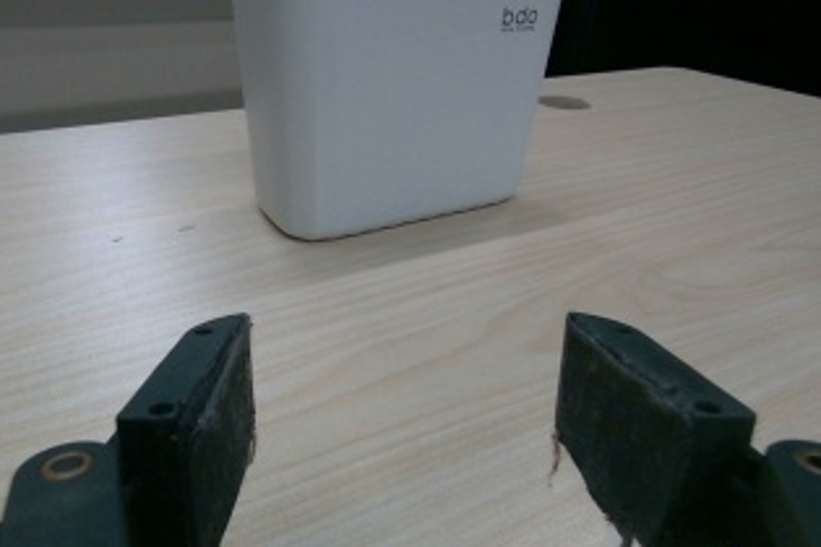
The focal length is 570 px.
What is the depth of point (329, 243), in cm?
26.5
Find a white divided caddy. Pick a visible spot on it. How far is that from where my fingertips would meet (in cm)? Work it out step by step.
Where the fingertips would meet: at (413, 345), depth ≈ 11.2 cm
White divided caddy: at (392, 84), depth ≈ 23.6 cm
Forward = object depth − fingertip depth = 23.6 − 11.2 = 12.4 cm
Right of the fingertips ≈ 0.3 cm
Down from the fingertips ≈ -10.2 cm
Straight-line distance = √(forward² + right² + down²) = √(12.4² + 0.3² + (-10.2)²) = 16.1 cm
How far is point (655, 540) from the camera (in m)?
0.073
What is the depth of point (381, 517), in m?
0.141
